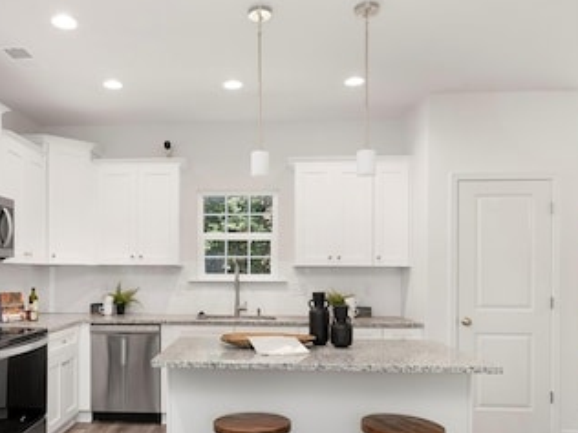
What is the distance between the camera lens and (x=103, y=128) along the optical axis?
5349mm

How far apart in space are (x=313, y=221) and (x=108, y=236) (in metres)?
1.94

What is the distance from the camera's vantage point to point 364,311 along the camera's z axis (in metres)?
5.12

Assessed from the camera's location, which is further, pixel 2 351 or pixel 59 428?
pixel 59 428

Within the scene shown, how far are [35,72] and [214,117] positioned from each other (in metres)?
1.77

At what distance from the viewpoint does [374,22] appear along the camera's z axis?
3.33 metres

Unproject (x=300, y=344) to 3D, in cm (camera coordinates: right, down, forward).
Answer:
(5, 67, 278)

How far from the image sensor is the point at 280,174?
542cm

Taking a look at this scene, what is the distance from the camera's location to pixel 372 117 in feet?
17.8

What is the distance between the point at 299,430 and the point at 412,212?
2.81 m

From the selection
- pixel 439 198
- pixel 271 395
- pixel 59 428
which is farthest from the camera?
pixel 439 198

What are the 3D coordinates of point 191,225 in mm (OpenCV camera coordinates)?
(-999, 98, 5332)

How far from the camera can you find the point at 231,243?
536cm

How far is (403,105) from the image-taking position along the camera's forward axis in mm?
5028

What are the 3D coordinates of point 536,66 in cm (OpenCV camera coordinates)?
(172, -104, 418)

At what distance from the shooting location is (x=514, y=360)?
4504mm

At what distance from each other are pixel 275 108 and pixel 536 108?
83.7 inches

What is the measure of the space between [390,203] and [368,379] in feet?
8.48

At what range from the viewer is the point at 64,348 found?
4088mm

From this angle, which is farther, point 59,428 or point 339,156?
point 339,156

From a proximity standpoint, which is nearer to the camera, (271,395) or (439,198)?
(271,395)

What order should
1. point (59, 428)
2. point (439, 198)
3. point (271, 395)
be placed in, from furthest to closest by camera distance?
point (439, 198) > point (59, 428) > point (271, 395)

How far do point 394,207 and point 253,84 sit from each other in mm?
1733
